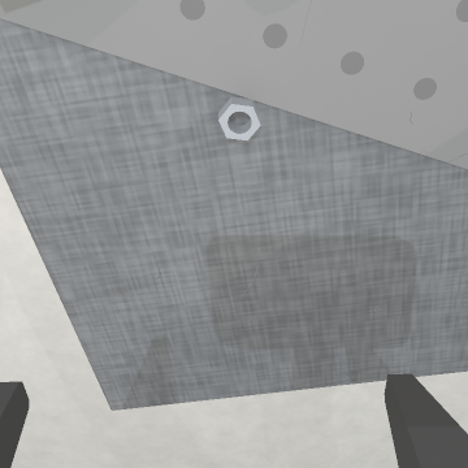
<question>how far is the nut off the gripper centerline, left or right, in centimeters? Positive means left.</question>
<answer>-0.5</answer>
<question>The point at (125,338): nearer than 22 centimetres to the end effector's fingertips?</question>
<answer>yes</answer>
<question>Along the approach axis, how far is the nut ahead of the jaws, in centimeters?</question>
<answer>11.0</answer>
